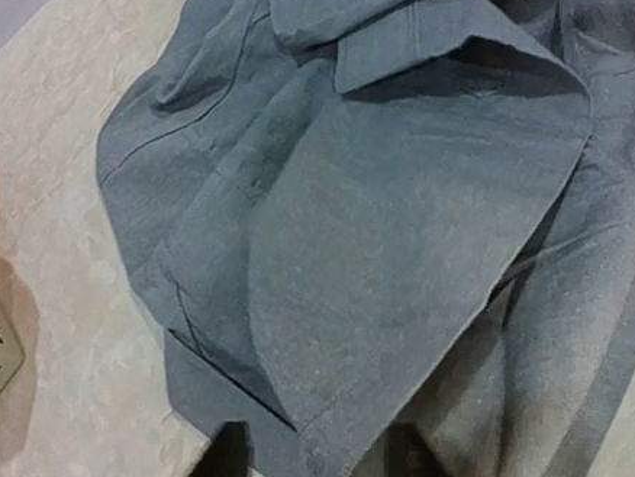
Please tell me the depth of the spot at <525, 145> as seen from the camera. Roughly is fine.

21 cm

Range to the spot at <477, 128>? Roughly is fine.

23 cm

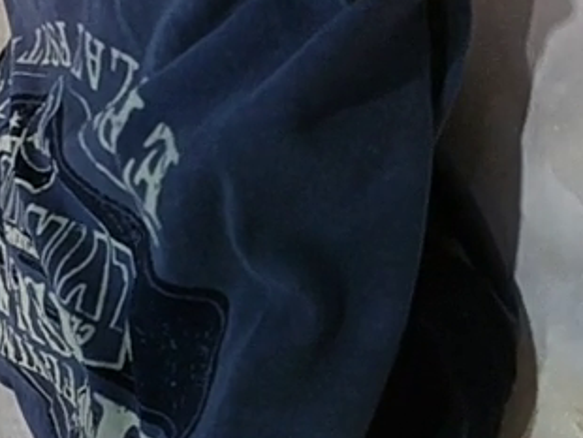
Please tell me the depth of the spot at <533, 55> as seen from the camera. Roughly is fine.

11 cm

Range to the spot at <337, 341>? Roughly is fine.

11 cm

